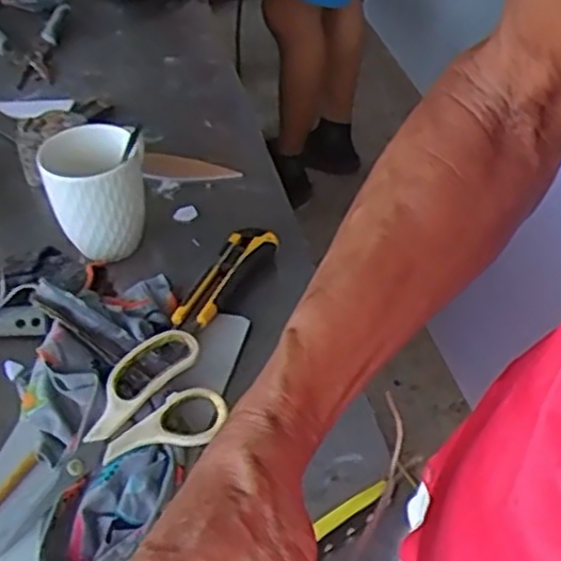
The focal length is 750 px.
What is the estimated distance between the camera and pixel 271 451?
0.303 metres

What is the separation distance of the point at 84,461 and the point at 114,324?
112 millimetres

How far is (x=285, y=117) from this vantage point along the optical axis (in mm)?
1814

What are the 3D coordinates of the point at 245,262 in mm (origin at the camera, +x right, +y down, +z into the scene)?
(-30, -15, 659)

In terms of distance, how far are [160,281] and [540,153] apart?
0.350 m

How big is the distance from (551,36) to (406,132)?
0.277 ft

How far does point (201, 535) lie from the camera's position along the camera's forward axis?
27.0cm

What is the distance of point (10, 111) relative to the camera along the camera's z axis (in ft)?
2.834

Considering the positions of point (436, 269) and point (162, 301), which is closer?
point (436, 269)

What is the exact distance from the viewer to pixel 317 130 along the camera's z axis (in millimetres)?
1971

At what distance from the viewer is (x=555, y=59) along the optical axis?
341mm

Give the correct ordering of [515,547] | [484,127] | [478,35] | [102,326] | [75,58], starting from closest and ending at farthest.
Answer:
[515,547] < [484,127] < [102,326] < [75,58] < [478,35]

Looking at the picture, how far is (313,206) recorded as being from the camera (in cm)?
197.9

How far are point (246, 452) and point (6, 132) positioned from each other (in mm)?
672

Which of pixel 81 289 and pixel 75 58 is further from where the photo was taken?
pixel 75 58

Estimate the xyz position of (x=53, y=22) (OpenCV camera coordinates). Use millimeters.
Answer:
(-305, -346, 1031)

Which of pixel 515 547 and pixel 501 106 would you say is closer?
pixel 515 547

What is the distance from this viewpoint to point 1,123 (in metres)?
0.862

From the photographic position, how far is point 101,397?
1.720 ft

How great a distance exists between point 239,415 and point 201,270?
0.351 meters

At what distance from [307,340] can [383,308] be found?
4.4 centimetres

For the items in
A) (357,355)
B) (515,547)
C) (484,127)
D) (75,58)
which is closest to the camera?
(515,547)

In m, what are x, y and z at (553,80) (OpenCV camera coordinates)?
(0.128, -0.094, 0.355)
